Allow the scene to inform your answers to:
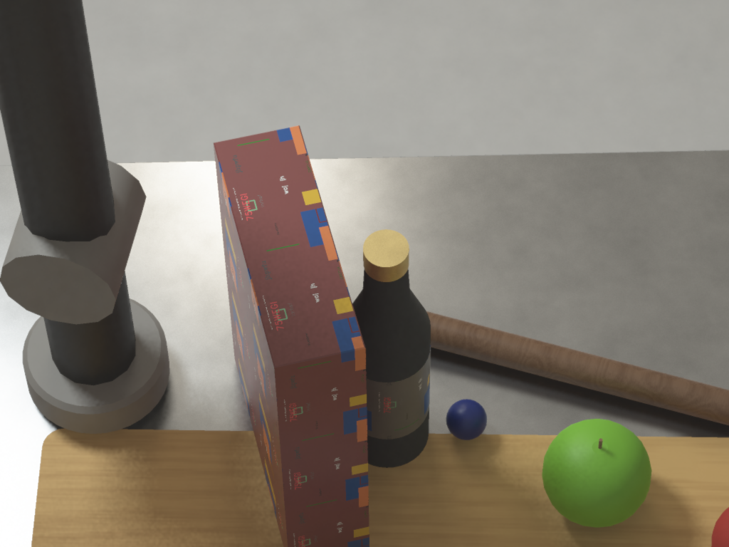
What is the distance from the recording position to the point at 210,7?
299.3cm

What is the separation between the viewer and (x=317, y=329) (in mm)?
1573

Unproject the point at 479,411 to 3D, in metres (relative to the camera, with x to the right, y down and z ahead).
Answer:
(0.082, 0.099, 1.815)

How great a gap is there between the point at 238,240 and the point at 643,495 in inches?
13.83

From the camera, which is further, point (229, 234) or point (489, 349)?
point (489, 349)

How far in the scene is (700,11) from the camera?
298.2 cm

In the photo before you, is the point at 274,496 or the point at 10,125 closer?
the point at 10,125

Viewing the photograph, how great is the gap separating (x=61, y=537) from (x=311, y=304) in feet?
1.056

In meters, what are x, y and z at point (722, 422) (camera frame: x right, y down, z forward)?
(0.258, 0.107, 1.827)

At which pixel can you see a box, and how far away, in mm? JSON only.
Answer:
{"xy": [295, 340], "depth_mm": 1569}

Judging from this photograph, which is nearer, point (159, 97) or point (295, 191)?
point (295, 191)

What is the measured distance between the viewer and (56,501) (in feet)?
5.929

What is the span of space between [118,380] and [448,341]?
9.55 inches

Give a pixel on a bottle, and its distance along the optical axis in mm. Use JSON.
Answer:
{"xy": [394, 352], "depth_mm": 1701}

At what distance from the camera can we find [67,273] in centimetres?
168.0

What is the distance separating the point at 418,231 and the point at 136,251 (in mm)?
216

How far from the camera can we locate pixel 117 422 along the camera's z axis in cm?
182.7

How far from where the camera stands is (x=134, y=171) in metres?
1.976

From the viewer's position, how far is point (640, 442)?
5.798 ft
